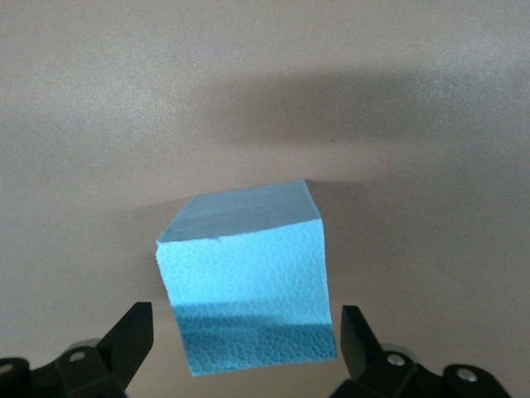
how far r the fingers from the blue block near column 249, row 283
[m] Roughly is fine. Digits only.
0.07
